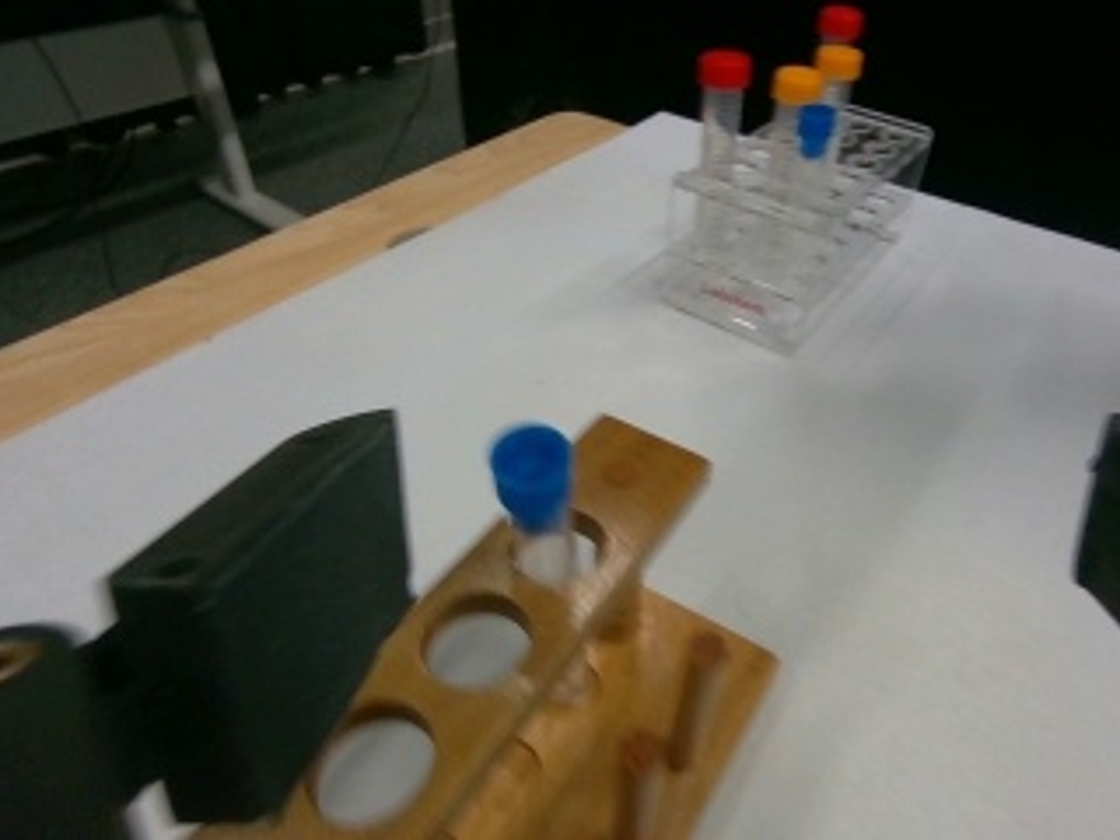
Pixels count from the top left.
Q: For the log: distance between the orange cap at pixel 799,78 and the blue cap at pixel 530,449? Reply in plain English.
A: My estimate is 264 millimeters.
Q: how wide would u say the blue cap at pixel 530,449 is
Reply in plain English.
A: Around 14 millimeters, I'd say.
Q: how long is the blue cap at pixel 530,449 actually, not in the image
Reply in plain English.
A: That's around 21 millimeters.
Q: How far does the orange cap at pixel 799,78 lie from the point of view of this shot? Reply in plain English.
A: It's about 342 millimeters away.
Q: What's the camera's distance to the blue cap at pixel 530,449? Reply in plain English.
A: It's about 150 millimeters away.
